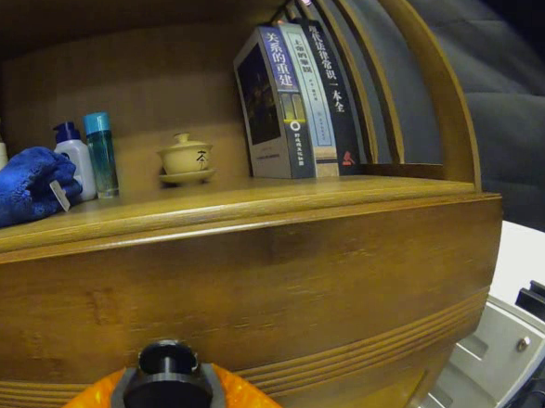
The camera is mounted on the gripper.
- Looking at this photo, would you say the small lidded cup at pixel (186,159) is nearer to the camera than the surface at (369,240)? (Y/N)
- N.
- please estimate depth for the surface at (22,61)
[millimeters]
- Roughly 388 mm.
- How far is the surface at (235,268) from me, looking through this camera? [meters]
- Roughly 0.145 m.
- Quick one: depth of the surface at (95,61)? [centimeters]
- Roughly 44.4 cm.
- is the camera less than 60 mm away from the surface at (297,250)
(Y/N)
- N.
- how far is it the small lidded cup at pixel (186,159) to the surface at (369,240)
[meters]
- Roughly 0.324 m.
